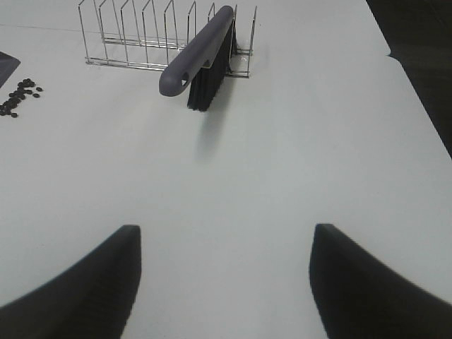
1. Which vertical way does the arm shift, in its camera's picture, to aim straight at the brush handle?
Up
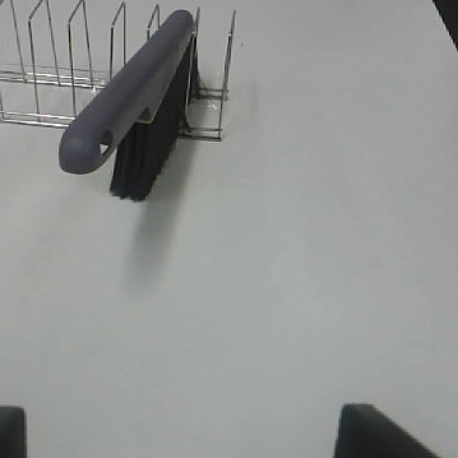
2. Which vertical way does the arm shift, in its camera's picture, to aim straight at the brush handle?
Up
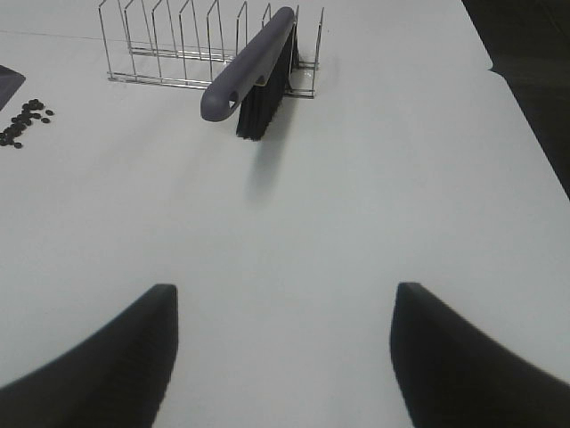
3. Which vertical way does the arm shift, in its camera's picture, to aim straight at the brush handle?
Up
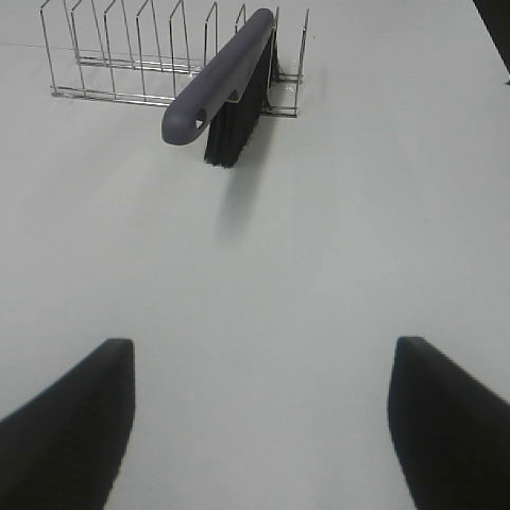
4. Which vertical way does the arm shift, in its camera's picture, to aim straight at the brush handle?
Up
